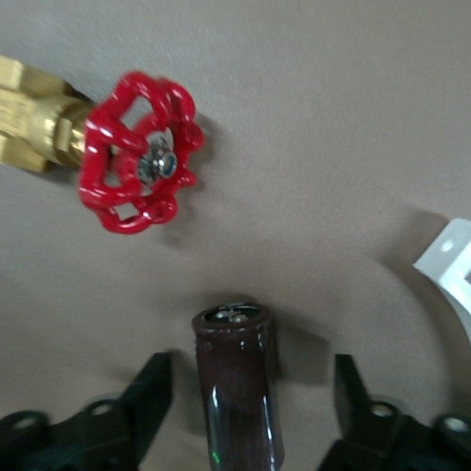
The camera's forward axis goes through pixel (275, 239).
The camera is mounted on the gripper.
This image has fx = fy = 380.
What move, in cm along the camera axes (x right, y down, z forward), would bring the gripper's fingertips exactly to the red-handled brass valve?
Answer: [-3.3, -8.7, -6.1]
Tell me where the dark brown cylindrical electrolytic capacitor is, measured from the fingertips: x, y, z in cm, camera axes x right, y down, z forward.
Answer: [-0.2, -1.5, -3.5]
